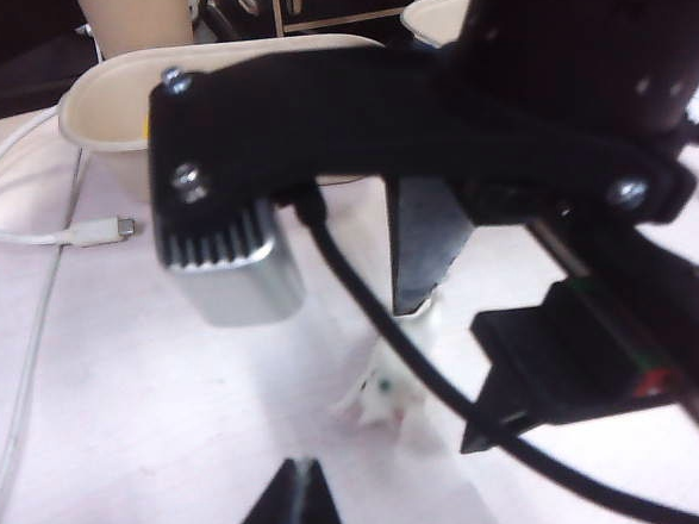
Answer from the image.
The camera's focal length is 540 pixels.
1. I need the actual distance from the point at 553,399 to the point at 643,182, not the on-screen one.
4.8 centimeters
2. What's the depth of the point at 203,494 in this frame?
18.8 centimeters
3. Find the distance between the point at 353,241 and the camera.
27.8 centimeters
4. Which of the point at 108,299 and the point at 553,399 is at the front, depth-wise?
the point at 553,399
